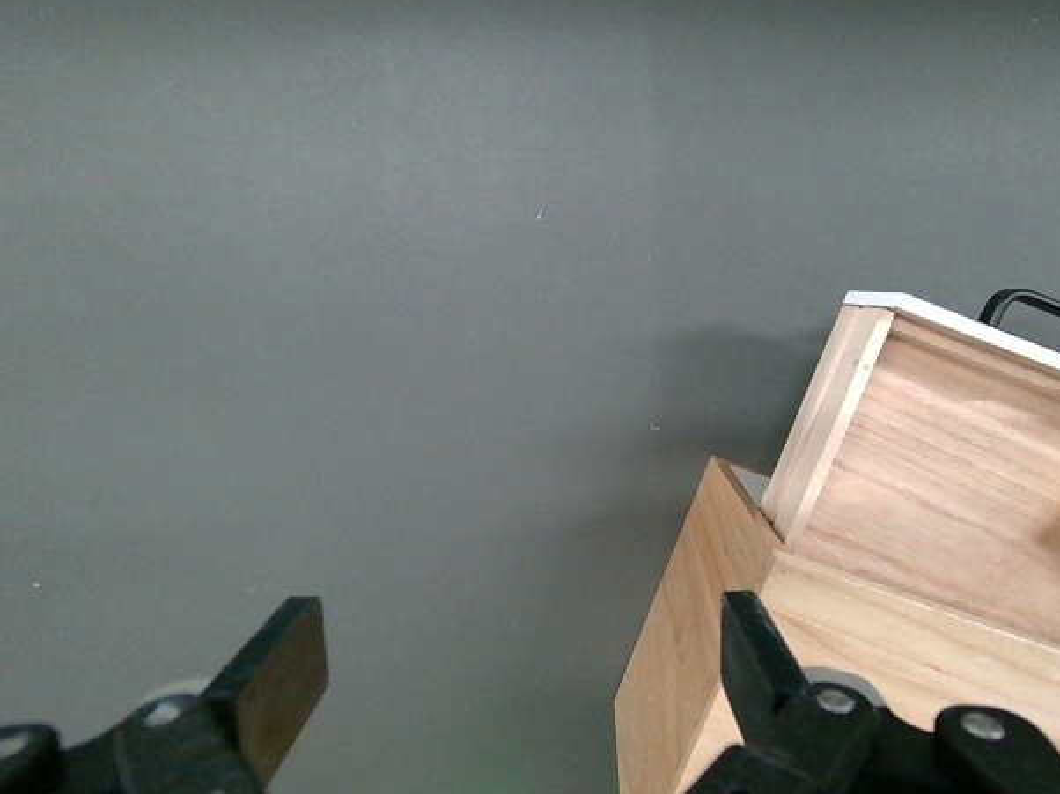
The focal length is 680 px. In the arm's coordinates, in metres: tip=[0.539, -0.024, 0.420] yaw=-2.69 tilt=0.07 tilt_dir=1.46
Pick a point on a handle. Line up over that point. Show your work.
Handle: at (1052, 310)
Spot straight below the gripper: (576, 378)
Gap right in the picture ≈ 0.315 m
Gap up in the picture ≈ 0.060 m
Picture right, in the arm's axes = (cos(yaw), sin(yaw)) = (cos(-2.69), sin(-2.69)) = (-0.900, -0.436)
Picture up, in the arm's axes = (-sin(yaw), cos(yaw)) = (0.436, -0.900)
Move = gap right * picture right + gap up * picture up = 0.315 * (-0.900, -0.436) + 0.060 * (0.436, -0.900) = (-0.257, -0.191) m
New position = tip + move = (0.539, -0.024) + (-0.257, -0.191) = (0.282, -0.215) m
Length of the move = sqrt((-0.257)^2 + (-0.191)^2) = 0.320 m
Lined up already (within 0.02 m)? 0.320 >= 0.02, so no
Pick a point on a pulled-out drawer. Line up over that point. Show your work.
Pulled-out drawer: at (951, 463)
Spot straight below the gripper: (576, 378)
Gap right in the picture ≈ 0.269 m
Gap up in the picture ≈ -0.050 m
Picture right, in the arm's axes = (cos(yaw), sin(yaw)) = (cos(-2.69), sin(-2.69)) = (-0.900, -0.436)
Picture up, in the arm's axes = (-sin(yaw), cos(yaw)) = (0.436, -0.900)
Move = gap right * picture right + gap up * picture up = 0.269 * (-0.900, -0.436) + (-0.050) * (0.436, -0.900) = (-0.264, -0.072) m
New position = tip + move = (0.539, -0.024) + (-0.264, -0.072) = (0.275, -0.096) m
Length of the move = sqrt((-0.264)^2 + (-0.072)^2) = 0.274 m
Lined up already (within 0.02 m)? 0.274 >= 0.02, so no
